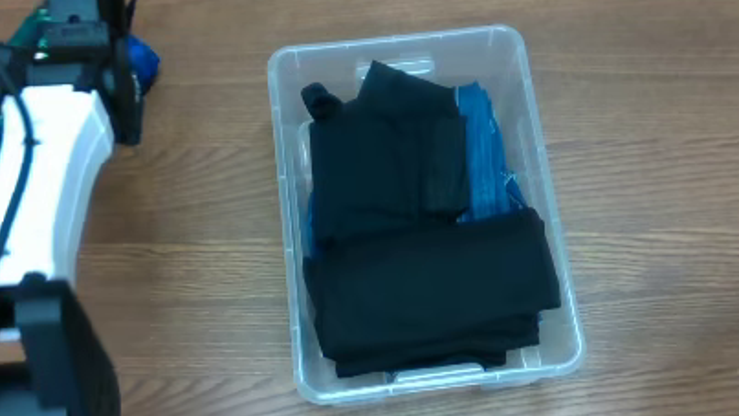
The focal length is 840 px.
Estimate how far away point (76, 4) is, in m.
0.647
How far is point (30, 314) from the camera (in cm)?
45.7
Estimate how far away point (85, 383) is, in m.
0.486
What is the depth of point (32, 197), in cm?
51.6
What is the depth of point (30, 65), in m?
0.597
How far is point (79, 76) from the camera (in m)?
0.588
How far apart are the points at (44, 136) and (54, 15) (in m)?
0.149
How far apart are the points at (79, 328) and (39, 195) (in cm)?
9.5
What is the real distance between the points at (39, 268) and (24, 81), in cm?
17.6
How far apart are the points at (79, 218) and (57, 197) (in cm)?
3.5
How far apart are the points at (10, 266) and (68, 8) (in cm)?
26.0
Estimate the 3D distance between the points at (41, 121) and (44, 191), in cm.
6.6
